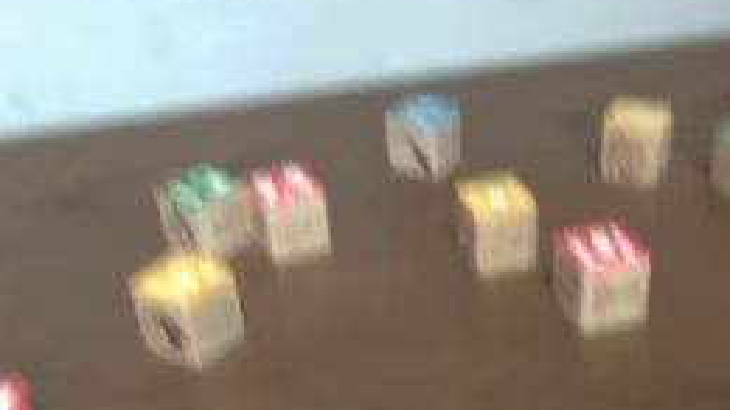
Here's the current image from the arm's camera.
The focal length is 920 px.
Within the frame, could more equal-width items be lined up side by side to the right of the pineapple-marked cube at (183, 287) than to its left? yes
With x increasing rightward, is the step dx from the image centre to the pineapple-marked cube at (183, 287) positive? no
